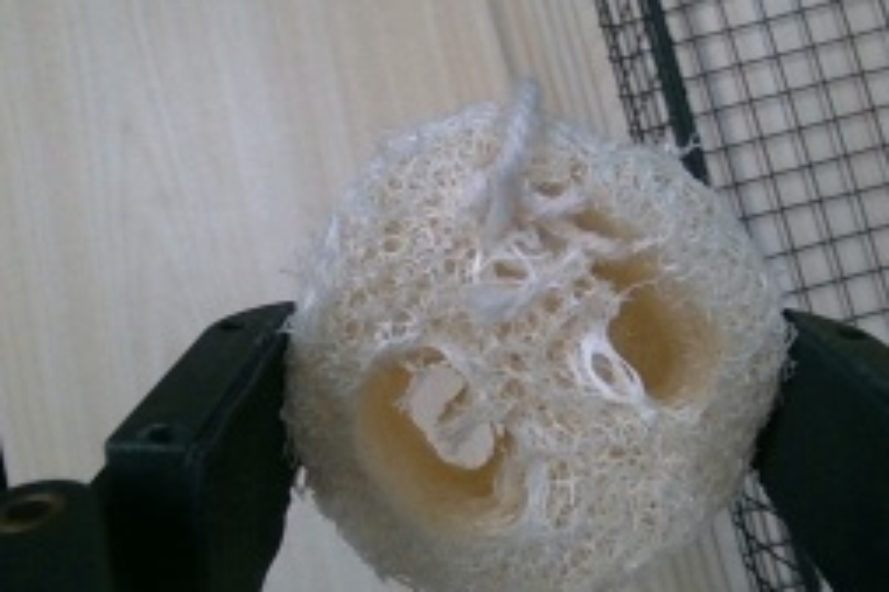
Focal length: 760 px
- How far should the jaws open to grab the pale loofah sponge at pixel (540, 338)? I need it in cm. Tell me briefly.
- Best guess: 5.0 cm.
